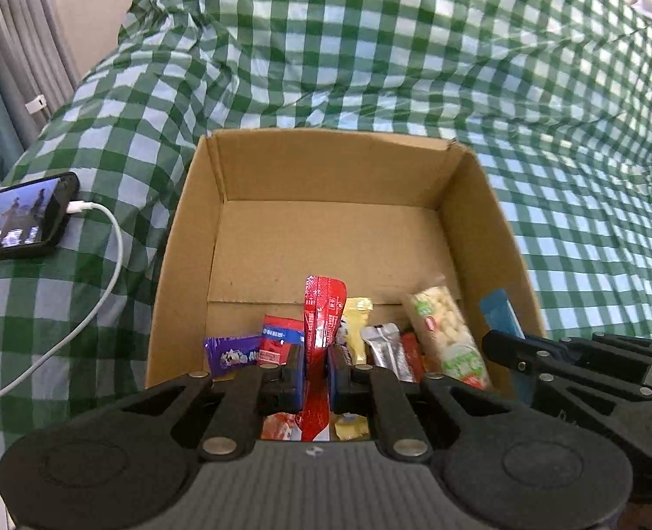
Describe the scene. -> A cardboard box holding a mix of colorful wrapped snacks sits on green and white checkered fabric. A black gripper reaches in from the bottom of the view, with a long red wrapper between its fingers. A device with a white cable lies off to the left.
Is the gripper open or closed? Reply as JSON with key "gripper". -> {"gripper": "closed"}
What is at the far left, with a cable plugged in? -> It is a black smartphone with its screen on.
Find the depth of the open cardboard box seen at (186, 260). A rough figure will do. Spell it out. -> Ten inches.
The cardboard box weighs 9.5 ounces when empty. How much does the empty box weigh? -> 9.5 ounces
